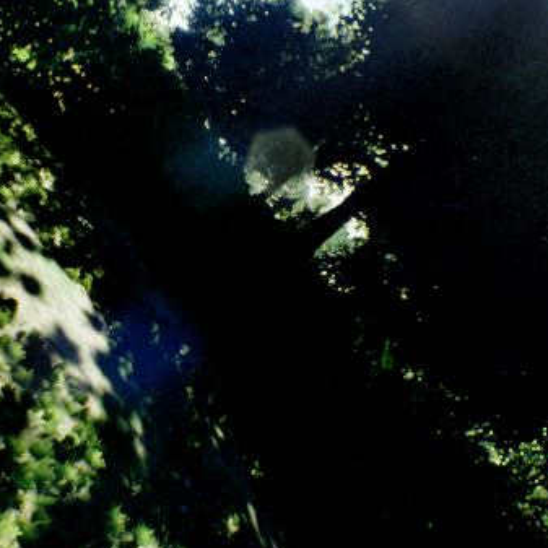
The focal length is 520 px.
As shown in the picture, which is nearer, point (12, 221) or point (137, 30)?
point (12, 221)

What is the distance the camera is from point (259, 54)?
59846mm

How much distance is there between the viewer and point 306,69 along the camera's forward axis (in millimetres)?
55448

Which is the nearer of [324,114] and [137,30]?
[137,30]

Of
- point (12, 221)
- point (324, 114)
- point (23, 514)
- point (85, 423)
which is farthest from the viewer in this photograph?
point (324, 114)

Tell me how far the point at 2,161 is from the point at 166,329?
2682mm

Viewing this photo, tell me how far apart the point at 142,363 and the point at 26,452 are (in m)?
2.39

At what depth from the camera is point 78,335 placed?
3.74 meters

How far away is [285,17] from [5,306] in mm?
61474

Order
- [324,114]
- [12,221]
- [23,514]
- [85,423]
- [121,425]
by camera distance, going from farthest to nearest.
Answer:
[324,114]
[12,221]
[121,425]
[85,423]
[23,514]

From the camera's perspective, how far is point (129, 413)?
12.2 ft

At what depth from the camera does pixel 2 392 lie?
239cm

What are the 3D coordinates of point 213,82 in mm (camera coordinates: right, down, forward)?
(-7811, -23531, 62065)

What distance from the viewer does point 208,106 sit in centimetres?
6484

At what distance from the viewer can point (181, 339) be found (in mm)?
6624

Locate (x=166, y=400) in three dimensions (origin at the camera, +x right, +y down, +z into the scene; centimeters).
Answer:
(-102, 115, 473)

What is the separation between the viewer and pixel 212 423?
571 centimetres

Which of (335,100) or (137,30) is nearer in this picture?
(137,30)

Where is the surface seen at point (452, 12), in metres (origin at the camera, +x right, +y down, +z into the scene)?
(9.84, -15.12, 31.42)

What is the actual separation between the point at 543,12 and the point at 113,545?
111ft

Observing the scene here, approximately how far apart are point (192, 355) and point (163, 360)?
174cm

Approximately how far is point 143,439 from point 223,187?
7.77m

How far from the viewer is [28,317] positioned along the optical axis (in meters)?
3.14
